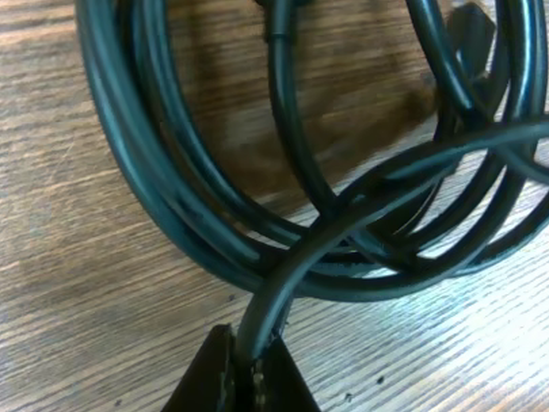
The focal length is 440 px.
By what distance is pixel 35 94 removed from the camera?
3.57 inches

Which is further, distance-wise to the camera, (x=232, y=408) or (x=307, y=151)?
(x=307, y=151)

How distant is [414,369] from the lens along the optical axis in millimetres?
182

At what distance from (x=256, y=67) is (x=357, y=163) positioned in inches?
1.81

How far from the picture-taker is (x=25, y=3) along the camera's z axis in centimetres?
8.6

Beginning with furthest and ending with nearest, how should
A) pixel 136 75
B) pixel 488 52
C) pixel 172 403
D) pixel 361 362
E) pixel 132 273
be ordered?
pixel 361 362
pixel 488 52
pixel 132 273
pixel 136 75
pixel 172 403

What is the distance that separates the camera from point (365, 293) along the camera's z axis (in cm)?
11.5

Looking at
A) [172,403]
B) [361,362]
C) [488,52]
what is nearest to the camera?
[172,403]

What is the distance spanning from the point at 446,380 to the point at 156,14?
0.186 m

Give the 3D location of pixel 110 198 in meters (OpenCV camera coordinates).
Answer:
(-0.040, -0.002, 0.104)

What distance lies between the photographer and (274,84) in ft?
0.341

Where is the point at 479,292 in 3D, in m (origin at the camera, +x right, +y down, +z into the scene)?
(0.087, 0.037, 0.194)

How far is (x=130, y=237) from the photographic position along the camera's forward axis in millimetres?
109

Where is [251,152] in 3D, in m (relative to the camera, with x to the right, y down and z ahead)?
(-0.007, -0.015, 0.121)

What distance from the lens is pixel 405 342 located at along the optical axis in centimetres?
17.5

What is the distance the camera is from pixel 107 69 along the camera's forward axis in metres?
0.084

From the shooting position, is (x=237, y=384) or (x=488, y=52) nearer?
(x=237, y=384)

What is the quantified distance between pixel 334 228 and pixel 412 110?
72mm

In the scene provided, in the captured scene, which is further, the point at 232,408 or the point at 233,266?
the point at 233,266

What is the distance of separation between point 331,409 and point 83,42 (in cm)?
14.4

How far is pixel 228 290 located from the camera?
0.417 feet

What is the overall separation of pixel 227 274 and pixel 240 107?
4.4cm

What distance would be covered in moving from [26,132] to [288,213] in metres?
0.073
